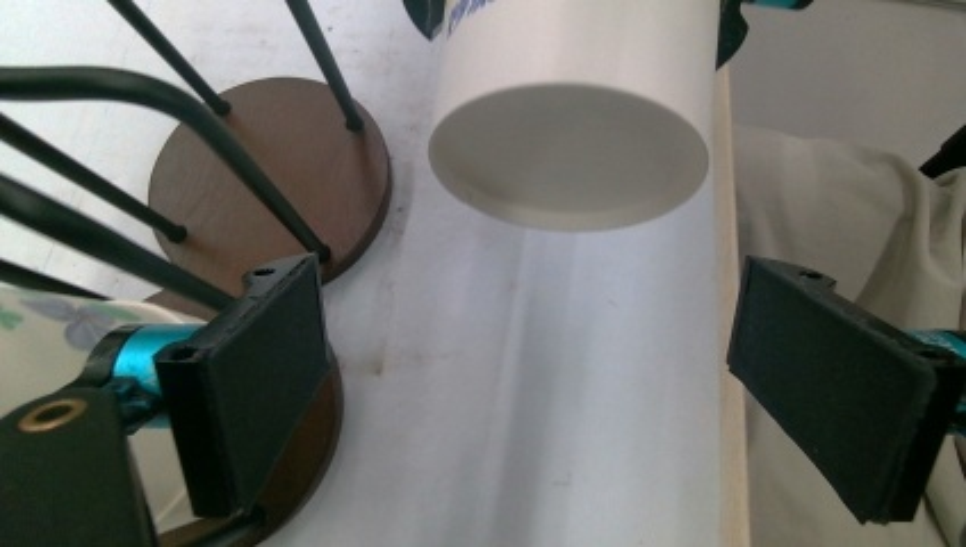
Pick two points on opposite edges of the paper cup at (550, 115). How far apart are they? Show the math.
Real span ≈ 4.5 cm
Endpoints: (436, 115), (709, 115)
Span in the image = 709 - 436 = 273 px
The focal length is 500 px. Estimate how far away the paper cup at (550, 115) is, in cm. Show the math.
Distance = focal length × real span / span in the image = 500 × 4.5 / 273 = 8.2 cm
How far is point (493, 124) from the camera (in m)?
0.083
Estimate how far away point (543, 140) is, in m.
0.086
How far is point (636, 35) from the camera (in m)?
0.072
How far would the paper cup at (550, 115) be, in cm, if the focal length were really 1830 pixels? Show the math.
Distance = focal length × real span / span in the image = 1830 × 4.5 / 273 = 30.2 cm
